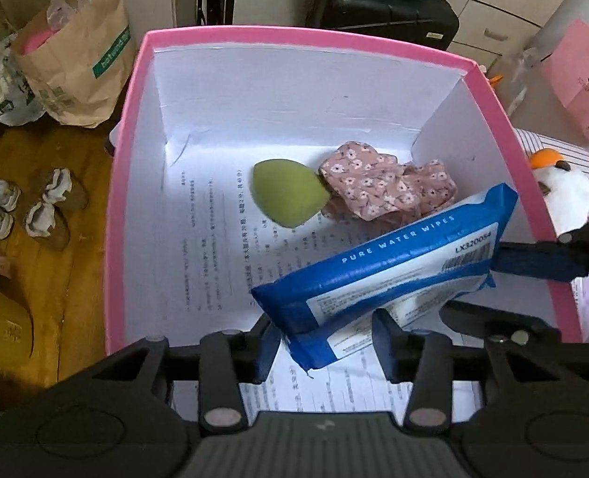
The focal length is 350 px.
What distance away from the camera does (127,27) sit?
75.9 centimetres

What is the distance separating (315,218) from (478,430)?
0.204 meters

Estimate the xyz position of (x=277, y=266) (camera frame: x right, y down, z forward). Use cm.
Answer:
(-1.1, 1.8, 23.0)

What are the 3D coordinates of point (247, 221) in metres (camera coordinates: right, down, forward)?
(-0.032, -0.012, 0.237)

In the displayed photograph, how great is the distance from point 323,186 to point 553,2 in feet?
4.033

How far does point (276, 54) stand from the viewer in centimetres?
17.8

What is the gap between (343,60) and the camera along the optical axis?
187 mm

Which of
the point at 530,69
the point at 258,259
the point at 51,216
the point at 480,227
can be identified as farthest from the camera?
the point at 530,69

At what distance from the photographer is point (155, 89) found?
18.0cm

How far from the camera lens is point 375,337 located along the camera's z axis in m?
0.141

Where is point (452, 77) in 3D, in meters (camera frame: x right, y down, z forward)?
(0.105, -0.110, 0.201)

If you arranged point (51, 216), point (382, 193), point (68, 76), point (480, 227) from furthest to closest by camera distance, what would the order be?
1. point (51, 216)
2. point (68, 76)
3. point (382, 193)
4. point (480, 227)

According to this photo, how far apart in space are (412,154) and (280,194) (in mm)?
130

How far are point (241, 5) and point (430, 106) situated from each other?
2.697ft

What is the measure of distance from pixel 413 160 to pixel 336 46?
0.133 metres

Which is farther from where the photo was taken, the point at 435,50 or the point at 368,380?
the point at 368,380

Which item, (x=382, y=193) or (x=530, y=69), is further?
(x=530, y=69)

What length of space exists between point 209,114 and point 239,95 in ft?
0.085

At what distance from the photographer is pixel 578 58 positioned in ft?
2.158

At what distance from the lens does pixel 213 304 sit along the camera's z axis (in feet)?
0.698

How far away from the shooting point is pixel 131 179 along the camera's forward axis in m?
0.135

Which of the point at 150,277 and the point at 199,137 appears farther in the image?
the point at 199,137

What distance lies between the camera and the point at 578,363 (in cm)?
8.1
